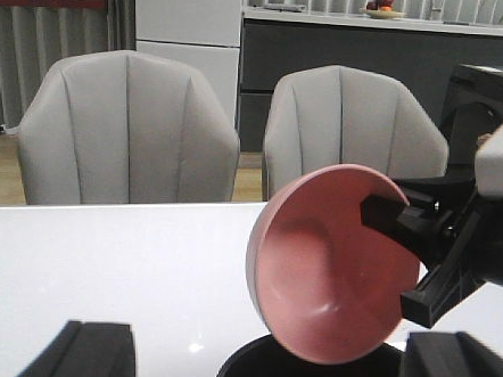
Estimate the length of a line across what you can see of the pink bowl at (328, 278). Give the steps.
True size ≈ 12.9 cm
Edges: (312, 172), (351, 358)
Size in pixels = √((351 - 312)² + (358 - 172)²) = 190 px
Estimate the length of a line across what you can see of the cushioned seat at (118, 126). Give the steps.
True size ≈ 44.6 cm
Edges: (20, 129), (232, 124)
Size in pixels = √((232 - 20)² + (129 - 124)²) = 212 px
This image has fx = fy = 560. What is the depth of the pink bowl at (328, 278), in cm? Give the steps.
Distance = focal length · true size / size in pixels = 560 · 12.9 / 190 = 38.0 cm
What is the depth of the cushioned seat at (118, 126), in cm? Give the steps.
Distance = focal length · true size / size in pixels = 560 · 44.6 / 212 = 117.8 cm
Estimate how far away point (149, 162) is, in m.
1.329
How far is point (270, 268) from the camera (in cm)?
38.9
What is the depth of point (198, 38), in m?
2.915
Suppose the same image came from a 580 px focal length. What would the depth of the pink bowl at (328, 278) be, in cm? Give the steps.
Distance = focal length · true size / size in pixels = 580 · 12.9 / 190 = 39.4 cm
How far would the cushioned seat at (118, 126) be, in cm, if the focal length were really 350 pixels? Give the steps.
Distance = focal length · true size / size in pixels = 350 · 44.6 / 212 = 73.6 cm
